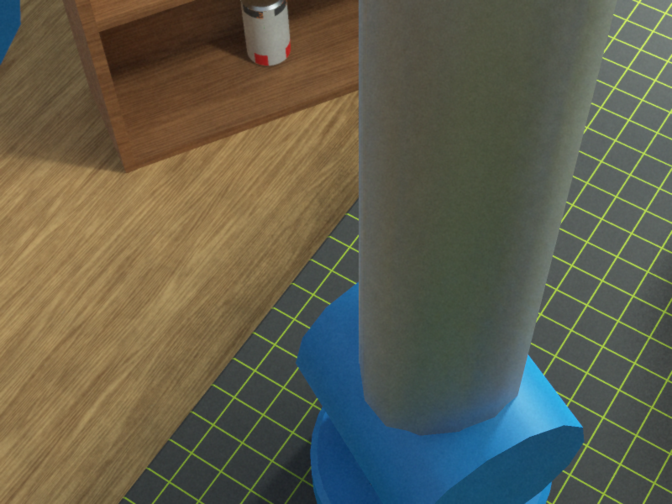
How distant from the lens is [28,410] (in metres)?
1.48

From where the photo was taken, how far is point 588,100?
38.0cm

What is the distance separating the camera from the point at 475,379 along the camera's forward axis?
1.664 feet

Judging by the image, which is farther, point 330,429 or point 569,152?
point 330,429

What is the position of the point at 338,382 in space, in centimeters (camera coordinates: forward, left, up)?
(59.0, -0.1, -6.6)

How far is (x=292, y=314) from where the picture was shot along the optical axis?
0.76 meters

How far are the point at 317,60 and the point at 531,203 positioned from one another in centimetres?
138.6

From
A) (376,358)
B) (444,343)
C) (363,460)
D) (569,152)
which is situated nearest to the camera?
(569,152)

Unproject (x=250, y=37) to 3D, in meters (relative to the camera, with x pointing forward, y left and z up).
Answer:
(1.713, 0.125, 0.314)

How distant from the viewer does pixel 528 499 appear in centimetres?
62.7

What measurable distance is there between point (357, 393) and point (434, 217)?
193 mm

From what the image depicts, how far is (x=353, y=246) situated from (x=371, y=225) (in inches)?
13.25

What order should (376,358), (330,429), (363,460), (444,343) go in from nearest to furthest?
1. (444,343)
2. (376,358)
3. (363,460)
4. (330,429)

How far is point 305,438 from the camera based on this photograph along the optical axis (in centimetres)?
70.8

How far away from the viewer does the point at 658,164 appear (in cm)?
81.4

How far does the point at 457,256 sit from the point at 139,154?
1.30m

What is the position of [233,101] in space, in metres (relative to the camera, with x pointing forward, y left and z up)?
(1.722, 0.150, 0.222)

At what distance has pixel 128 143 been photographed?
64.09 inches

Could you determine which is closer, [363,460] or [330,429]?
[363,460]

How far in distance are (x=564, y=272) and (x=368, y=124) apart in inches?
15.61

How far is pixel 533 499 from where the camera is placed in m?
0.65

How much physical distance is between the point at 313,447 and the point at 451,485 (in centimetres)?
14.4

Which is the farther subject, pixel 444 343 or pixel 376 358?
pixel 376 358
